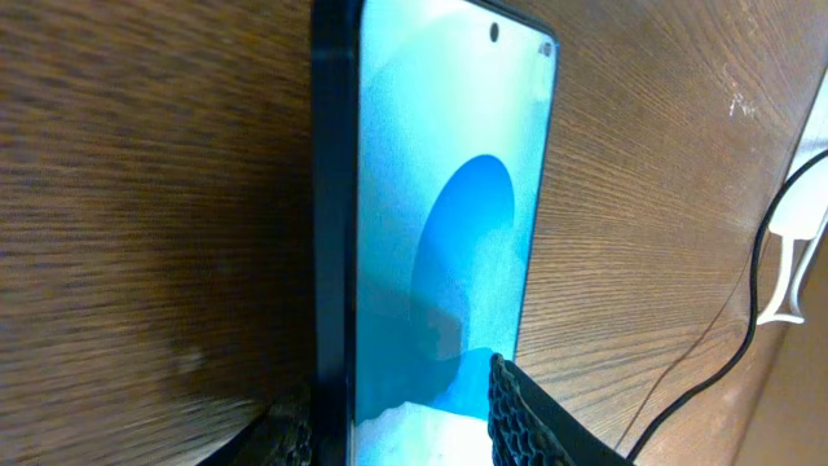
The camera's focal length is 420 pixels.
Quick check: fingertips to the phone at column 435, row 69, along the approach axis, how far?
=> Approximately 1.0 cm.
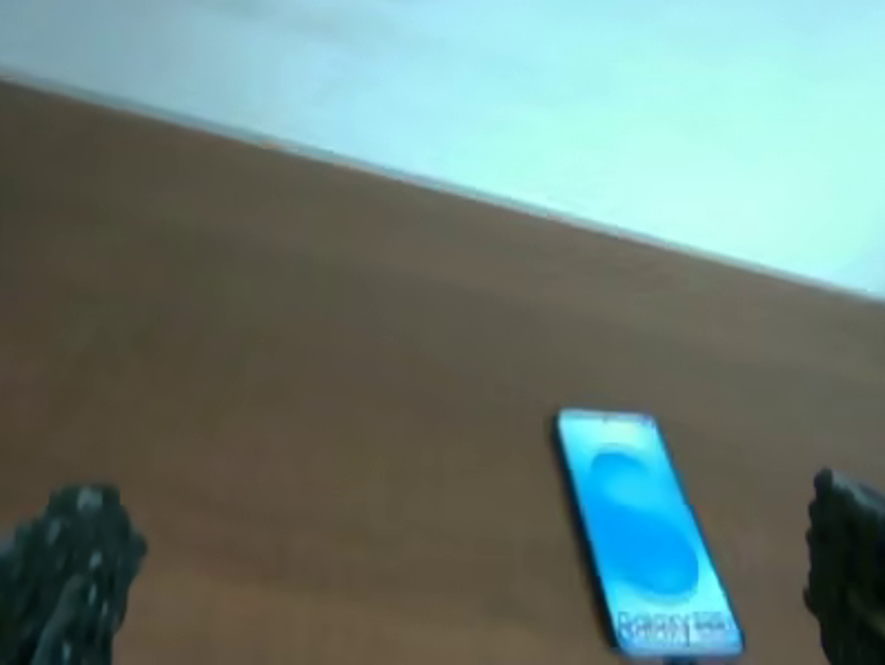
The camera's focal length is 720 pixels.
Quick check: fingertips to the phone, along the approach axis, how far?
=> Approximately 20.3 cm.
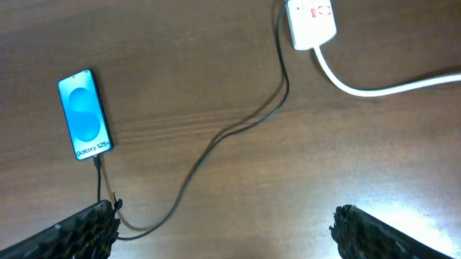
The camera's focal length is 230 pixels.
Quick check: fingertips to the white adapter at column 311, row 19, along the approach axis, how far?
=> Approximately 33.1 cm.
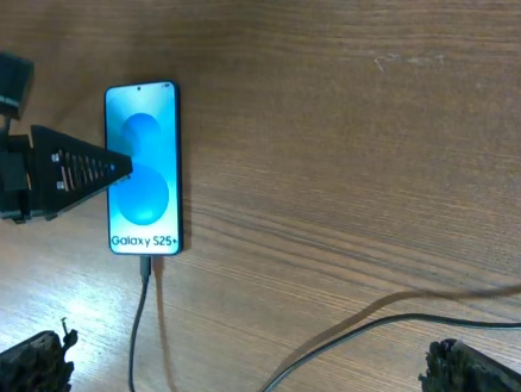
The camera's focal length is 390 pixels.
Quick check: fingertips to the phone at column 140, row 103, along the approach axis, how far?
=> Approximately 29.6 cm.
